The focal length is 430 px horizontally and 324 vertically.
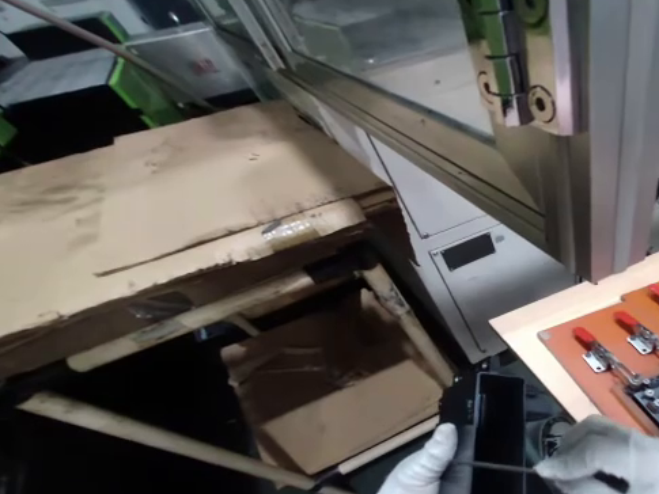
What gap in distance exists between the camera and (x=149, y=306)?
545 mm

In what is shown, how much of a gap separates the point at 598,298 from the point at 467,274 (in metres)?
0.29

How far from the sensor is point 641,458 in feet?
0.60

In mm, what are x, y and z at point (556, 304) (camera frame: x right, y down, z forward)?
(333, 114, 584)

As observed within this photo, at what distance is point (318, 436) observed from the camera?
958 mm

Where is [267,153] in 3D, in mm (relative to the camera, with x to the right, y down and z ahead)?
(-67, -154, 621)

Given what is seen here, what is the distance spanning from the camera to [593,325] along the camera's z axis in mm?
502

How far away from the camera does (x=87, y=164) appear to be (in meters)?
0.83

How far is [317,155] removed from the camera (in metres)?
0.57

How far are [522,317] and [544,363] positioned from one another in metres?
0.11

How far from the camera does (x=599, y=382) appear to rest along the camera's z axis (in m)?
0.44

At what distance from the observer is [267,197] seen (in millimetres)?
508

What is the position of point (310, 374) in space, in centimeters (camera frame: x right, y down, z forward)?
(-4.6, 43.5, 116.1)

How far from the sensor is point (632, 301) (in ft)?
1.68
